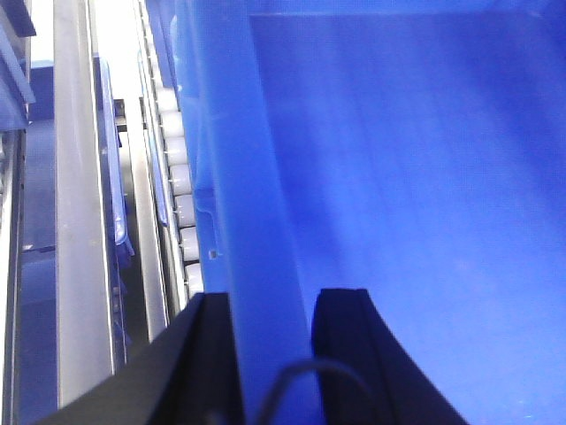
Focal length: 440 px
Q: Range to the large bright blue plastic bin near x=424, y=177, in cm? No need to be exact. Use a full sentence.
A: Looking through the camera, the large bright blue plastic bin near x=424, y=177 is about 30 cm away.
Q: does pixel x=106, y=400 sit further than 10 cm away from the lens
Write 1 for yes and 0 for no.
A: 0
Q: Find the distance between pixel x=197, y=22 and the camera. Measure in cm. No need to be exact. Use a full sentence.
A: In this image, the depth of pixel x=197, y=22 is roughly 14 cm.
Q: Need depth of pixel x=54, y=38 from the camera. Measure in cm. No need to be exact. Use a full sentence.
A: The estimated depth of pixel x=54, y=38 from the camera is 45 cm.
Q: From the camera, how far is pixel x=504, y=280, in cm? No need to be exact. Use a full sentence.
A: From the lens, pixel x=504, y=280 is about 28 cm away.
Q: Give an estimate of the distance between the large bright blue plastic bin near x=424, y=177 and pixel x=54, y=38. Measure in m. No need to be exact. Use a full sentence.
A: The distance from the large bright blue plastic bin near x=424, y=177 to pixel x=54, y=38 is 0.38 m.
